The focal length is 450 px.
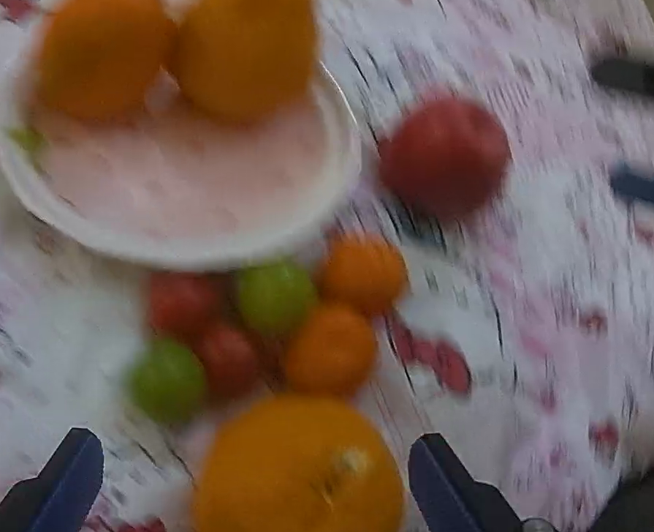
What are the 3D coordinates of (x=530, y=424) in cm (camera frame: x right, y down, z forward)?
(13.1, 9.4, 24.9)

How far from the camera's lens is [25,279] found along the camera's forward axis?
6.65 inches

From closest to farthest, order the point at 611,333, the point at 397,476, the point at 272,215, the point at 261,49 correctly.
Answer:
the point at 397,476 → the point at 261,49 → the point at 272,215 → the point at 611,333

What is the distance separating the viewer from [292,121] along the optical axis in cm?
26.6

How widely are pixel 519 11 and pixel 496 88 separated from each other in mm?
245

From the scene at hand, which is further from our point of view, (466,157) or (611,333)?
(611,333)

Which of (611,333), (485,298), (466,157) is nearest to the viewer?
(466,157)

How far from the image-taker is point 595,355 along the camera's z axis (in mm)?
295

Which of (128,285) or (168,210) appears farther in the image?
(168,210)

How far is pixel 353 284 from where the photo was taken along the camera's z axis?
212 millimetres

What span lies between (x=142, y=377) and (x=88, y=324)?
0.042m

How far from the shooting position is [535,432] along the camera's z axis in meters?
0.249

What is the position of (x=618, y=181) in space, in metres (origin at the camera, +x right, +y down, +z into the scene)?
(0.149, -0.046, 0.191)

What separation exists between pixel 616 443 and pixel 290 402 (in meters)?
0.272

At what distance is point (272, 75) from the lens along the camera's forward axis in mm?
213

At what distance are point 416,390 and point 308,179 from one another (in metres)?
0.126

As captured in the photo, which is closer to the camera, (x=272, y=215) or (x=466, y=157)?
(x=272, y=215)

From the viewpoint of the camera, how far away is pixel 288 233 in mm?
211

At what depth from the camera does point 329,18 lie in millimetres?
333

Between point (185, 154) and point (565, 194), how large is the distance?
0.307 m

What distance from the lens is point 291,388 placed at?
0.648 feet

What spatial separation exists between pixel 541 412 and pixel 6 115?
0.354 m

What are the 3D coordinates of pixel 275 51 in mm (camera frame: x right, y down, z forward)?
(-21, -106, 204)
